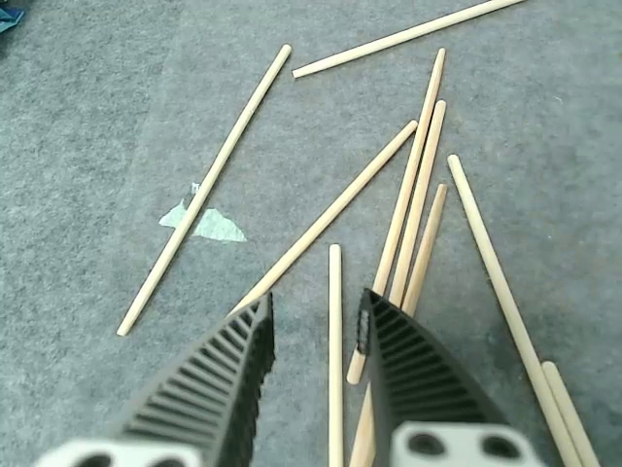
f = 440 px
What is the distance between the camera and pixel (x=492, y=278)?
It's roughly 199 mm from the lens.
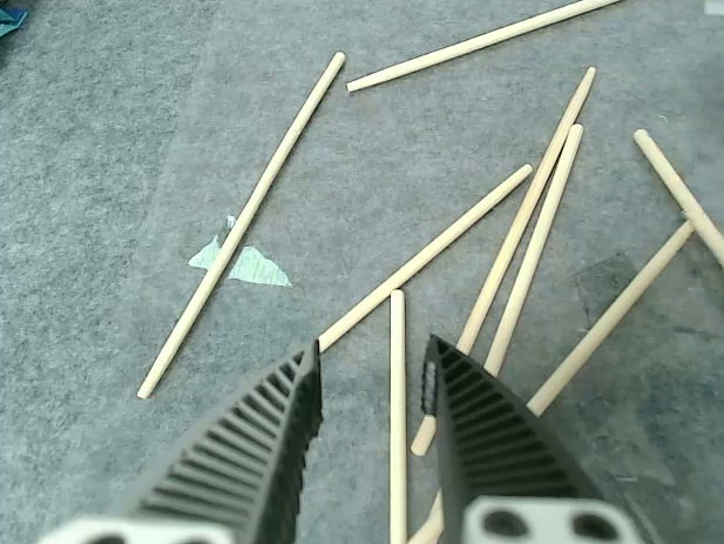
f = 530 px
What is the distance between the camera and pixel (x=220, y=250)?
It's roughly 243 mm from the lens.
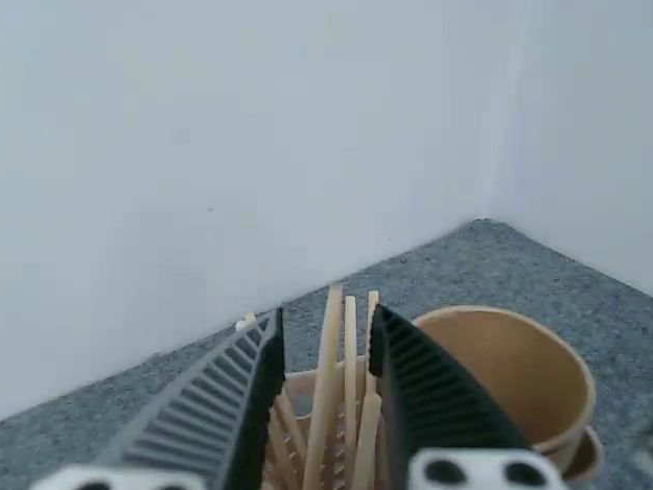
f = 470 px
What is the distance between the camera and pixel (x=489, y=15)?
It's roughly 510 mm from the lens.
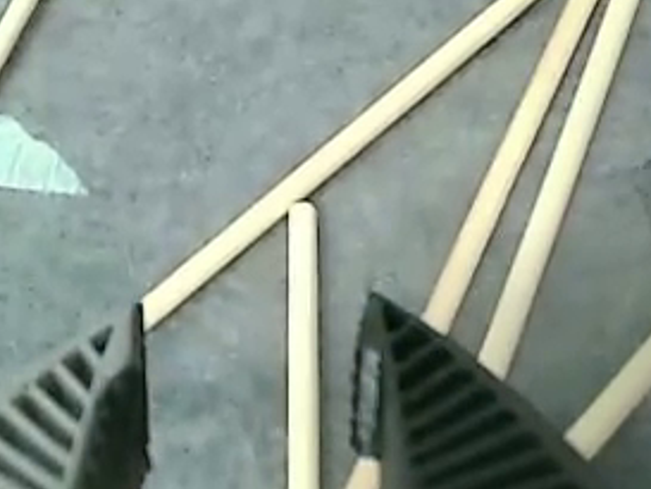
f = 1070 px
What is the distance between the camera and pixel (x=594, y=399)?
It's roughly 204 mm from the lens.
